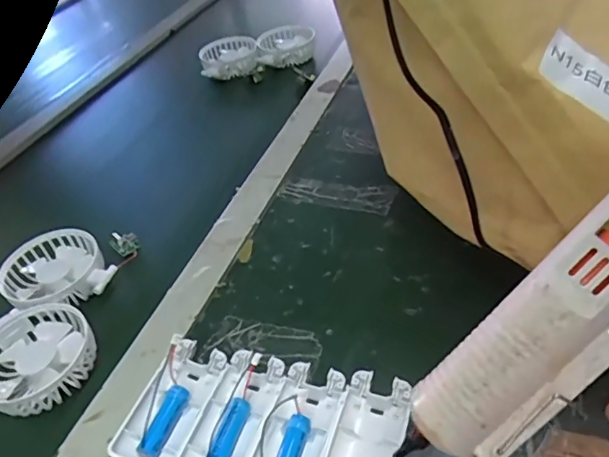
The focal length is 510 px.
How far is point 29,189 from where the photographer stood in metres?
0.919

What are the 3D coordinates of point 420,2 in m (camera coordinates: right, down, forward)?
(0.067, -0.131, 0.296)

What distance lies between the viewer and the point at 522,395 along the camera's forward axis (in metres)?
0.224

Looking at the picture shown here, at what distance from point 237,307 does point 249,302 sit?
12 mm

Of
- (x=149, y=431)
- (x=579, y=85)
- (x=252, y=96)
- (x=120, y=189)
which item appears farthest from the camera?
(x=120, y=189)

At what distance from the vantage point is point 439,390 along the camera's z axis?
239mm

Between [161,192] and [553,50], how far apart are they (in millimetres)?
653

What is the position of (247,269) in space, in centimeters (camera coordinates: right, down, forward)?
(-5.2, 3.7, 46.7)

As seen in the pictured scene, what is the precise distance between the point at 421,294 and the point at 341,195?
5.76 inches

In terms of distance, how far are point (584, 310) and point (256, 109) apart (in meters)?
0.609

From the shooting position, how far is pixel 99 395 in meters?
0.387

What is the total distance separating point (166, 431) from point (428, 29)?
1.001 ft

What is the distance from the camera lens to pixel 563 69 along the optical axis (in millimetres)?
292

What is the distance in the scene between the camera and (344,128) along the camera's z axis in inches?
24.18

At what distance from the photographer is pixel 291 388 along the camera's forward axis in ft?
1.188

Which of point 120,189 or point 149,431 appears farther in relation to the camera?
point 120,189

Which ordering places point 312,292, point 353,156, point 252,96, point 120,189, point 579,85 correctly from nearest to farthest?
point 579,85 < point 312,292 < point 353,156 < point 252,96 < point 120,189

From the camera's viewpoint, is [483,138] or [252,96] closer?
[483,138]

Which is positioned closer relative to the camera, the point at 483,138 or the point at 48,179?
the point at 483,138

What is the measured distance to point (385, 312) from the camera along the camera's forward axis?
41.4 centimetres

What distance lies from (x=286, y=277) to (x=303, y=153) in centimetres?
19.4

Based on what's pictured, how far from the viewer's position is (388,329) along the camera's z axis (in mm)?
399

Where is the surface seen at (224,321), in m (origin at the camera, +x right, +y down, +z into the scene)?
(-0.066, 0.077, 0.423)
